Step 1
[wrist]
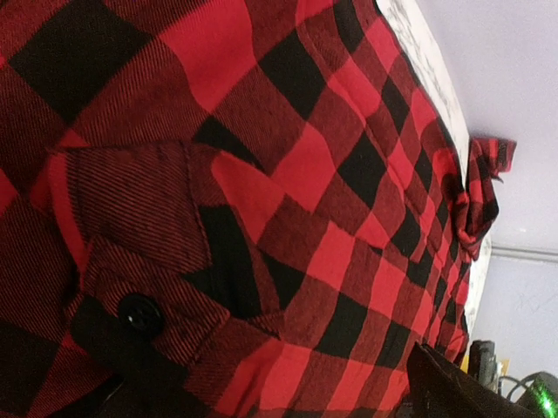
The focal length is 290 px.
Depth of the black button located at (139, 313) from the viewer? 72 mm
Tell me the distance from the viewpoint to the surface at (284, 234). 135 mm
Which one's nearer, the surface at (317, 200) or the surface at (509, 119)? The surface at (317, 200)
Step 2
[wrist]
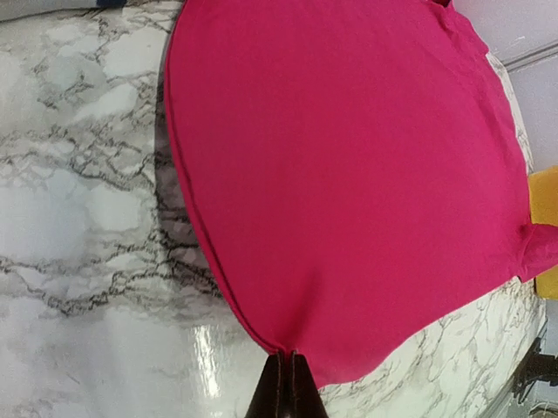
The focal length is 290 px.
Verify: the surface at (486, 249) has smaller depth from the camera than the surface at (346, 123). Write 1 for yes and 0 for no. 0
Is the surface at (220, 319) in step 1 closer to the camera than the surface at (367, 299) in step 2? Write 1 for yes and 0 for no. 1
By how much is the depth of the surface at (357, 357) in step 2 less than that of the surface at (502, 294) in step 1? 443 mm
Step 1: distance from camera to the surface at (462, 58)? 335 mm
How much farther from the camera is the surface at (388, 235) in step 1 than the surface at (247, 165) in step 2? 40 mm
